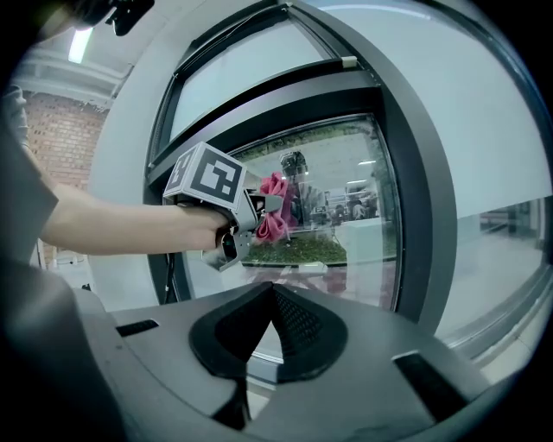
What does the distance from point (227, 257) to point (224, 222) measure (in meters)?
0.050

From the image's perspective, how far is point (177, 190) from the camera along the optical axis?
111mm

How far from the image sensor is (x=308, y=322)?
2.38 inches

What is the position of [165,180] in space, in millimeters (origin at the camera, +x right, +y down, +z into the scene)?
(-496, -176, 470)

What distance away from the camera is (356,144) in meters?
0.269

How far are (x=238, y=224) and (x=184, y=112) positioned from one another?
0.793m

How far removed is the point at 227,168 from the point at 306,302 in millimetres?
147

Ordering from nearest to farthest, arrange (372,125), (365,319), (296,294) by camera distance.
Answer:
1. (365,319)
2. (296,294)
3. (372,125)

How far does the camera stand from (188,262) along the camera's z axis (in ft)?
2.035

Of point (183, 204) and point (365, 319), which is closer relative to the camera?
point (365, 319)

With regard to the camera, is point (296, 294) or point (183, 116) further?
point (183, 116)

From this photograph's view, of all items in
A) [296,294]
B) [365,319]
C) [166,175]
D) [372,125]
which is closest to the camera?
[365,319]

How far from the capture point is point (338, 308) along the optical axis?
6.1 cm

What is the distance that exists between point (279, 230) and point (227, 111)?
0.342 m

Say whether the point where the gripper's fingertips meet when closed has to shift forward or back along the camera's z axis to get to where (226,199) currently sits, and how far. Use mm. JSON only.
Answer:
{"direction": "forward", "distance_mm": 31}

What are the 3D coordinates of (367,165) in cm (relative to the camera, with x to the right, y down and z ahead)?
(22.5, -13.4, 26.6)

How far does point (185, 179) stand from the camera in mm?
108

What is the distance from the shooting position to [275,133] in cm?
31.1

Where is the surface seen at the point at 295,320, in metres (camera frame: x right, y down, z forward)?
(0.013, 0.065, 0.072)

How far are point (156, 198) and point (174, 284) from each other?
0.453m

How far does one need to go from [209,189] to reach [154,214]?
0.210ft

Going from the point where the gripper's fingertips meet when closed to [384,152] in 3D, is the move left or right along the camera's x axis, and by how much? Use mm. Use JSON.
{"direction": "right", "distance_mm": 257}

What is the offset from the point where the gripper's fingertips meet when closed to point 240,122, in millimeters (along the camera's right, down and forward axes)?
(-76, -285, 154)

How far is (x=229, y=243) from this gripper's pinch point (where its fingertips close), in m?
0.087

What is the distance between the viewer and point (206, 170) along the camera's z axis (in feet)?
0.395

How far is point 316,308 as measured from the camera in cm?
6.4

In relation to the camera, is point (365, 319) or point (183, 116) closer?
point (365, 319)
